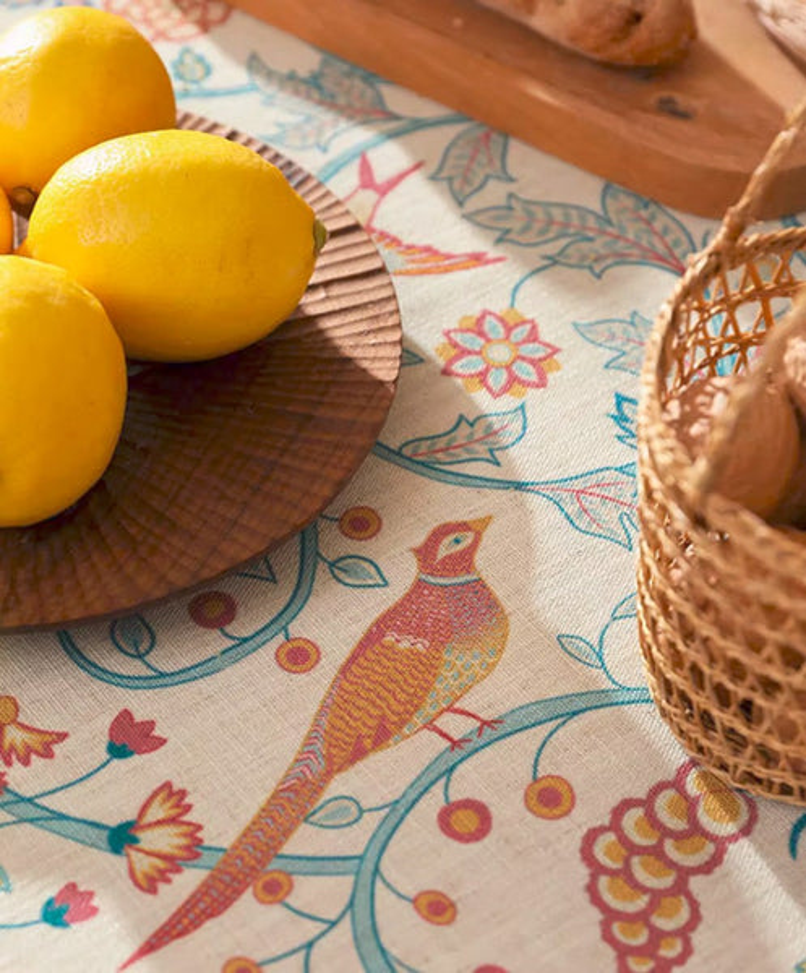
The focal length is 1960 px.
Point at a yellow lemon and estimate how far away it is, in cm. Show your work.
Pixel: (180, 240)
Edge pixels: (38, 201), (307, 279)
Size in the image = sqrt((307 - 38)^2 + (279 - 201)^2) = 280 px
Physical size ≈ 8.2 cm
Distance from the camera = focal length * physical size / size in the image = 1960 * 8.2 / 280 = 57.4 cm
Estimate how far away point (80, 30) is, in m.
0.617
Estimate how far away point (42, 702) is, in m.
0.554
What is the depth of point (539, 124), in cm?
74.6
